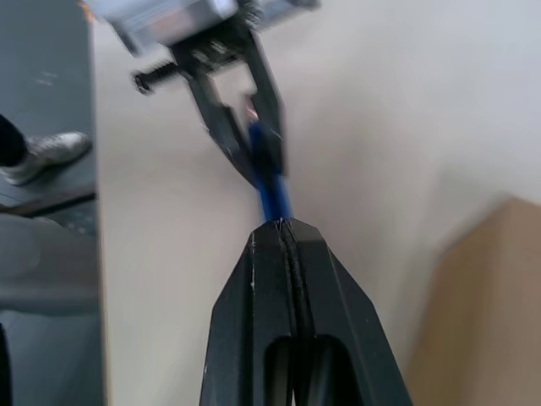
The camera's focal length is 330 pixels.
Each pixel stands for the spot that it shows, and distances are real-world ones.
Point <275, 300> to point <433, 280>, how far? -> About 142 millimetres
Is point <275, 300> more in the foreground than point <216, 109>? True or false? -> True
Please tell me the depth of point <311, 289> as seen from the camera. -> About 64 millimetres
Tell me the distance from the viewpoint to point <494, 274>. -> About 125 millimetres
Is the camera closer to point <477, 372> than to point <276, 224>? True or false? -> False
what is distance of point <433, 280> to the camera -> About 173 millimetres
